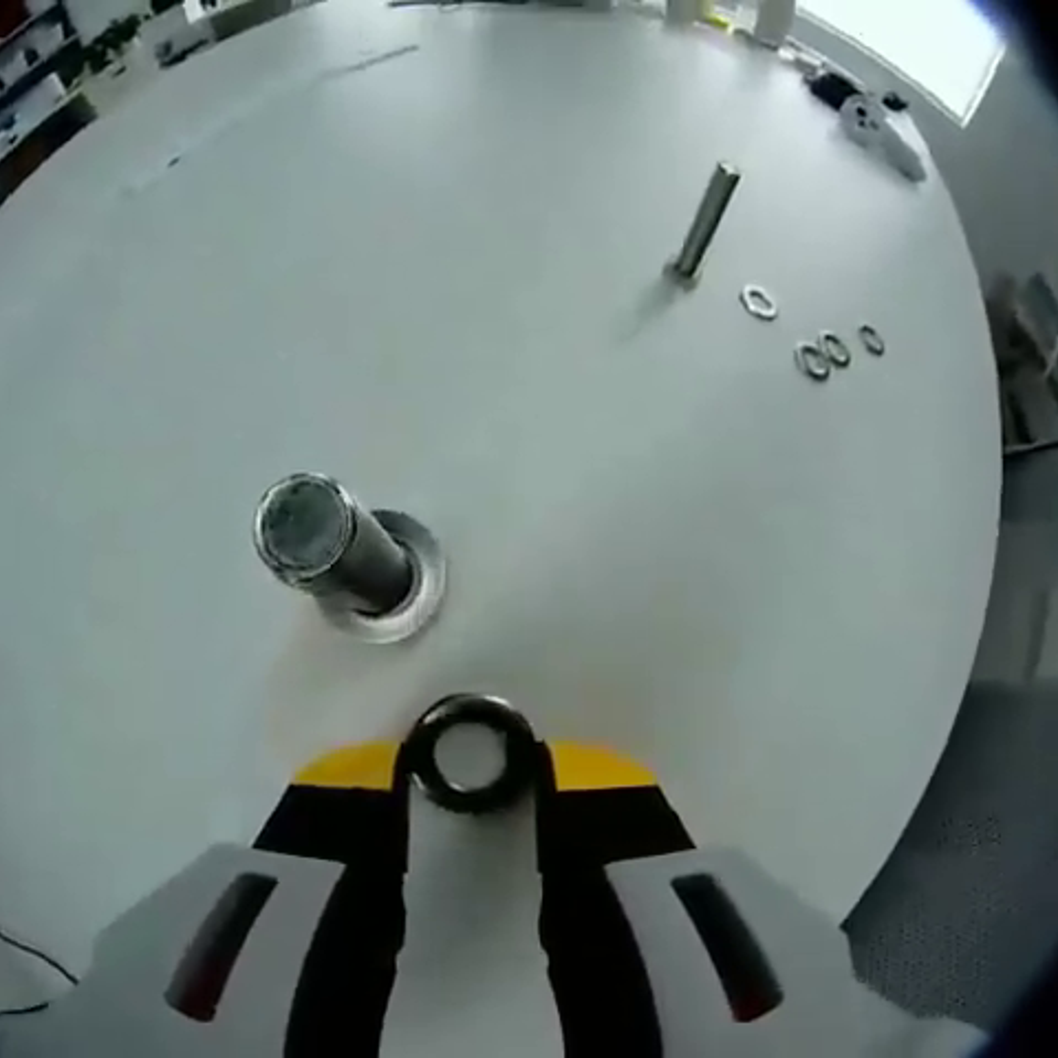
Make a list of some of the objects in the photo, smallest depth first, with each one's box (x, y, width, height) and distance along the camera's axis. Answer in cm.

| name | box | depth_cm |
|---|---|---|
| long metal bolt | [253, 474, 161, 141] | 7.3 |
| long metal bolt | [666, 163, 75, 121] | 10.7 |
| silver washer | [317, 509, 130, 135] | 13.1 |
| small metal ring | [794, 342, 37, 42] | 15.4 |
| small metal ring | [738, 284, 40, 38] | 16.1 |

